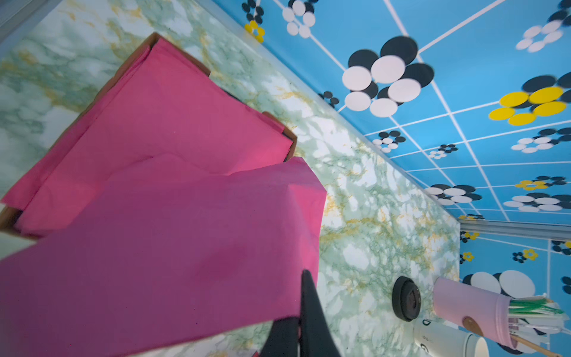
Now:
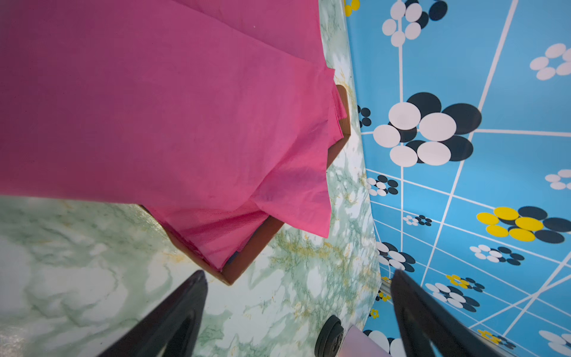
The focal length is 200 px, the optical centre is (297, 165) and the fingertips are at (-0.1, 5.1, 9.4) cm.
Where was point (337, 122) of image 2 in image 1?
[282, 135]
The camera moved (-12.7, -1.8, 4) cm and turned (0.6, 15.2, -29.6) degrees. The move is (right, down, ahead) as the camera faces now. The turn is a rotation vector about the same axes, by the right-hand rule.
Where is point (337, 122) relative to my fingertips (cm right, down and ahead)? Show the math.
Match in image 1: (282, 135)
Lens distortion: small
Corrected for the turn = (282, 135) rotated by (-0.6, -15.2, 29.6) degrees = (246, 118)
Shift in x = 246 - 337 = -91 px
Pixels from centre = 246 - 297 = -51 px
Depth = (focal length * move right - pixels from centre * move ahead) / shift = (200 * (-12.7) - (-51) * 4) / (-91) = (-2540 - (-204)) / (-91) = -2336 / (-91) = 25.7 cm
Right of the camera ≈ 5.0 cm
Down from the camera ≈ -5.2 cm
From the fingertips = (right, down, depth) - fingertips = (5.0, -5.2, 25.7) - (-0.1, 5.1, 9.4) = (5.1, -10.3, 16.3) cm
Is that point where the fingertips would close? no
